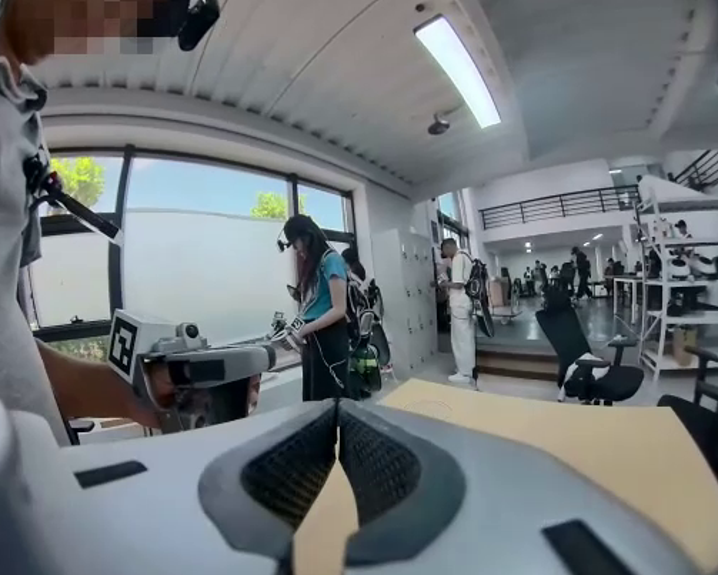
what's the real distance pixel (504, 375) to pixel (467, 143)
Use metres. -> 2.96
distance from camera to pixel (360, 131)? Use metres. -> 2.09
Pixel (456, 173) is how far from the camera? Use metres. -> 2.92
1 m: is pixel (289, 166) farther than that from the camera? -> Yes
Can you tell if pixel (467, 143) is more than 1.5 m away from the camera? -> Yes
